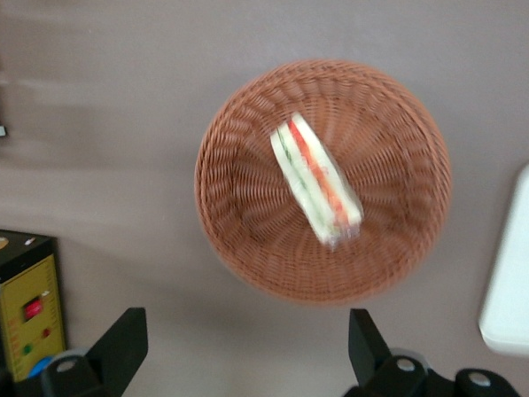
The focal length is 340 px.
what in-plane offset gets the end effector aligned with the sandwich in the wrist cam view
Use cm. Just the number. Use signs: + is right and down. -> 5.3, -4.2
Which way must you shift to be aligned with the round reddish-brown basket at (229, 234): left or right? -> left
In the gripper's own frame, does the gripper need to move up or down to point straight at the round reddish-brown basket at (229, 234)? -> down
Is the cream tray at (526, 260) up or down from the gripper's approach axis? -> down
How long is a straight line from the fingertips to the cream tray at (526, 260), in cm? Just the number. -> 44.3
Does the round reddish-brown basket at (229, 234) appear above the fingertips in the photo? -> yes
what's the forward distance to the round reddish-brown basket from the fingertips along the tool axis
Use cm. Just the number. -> 28.2
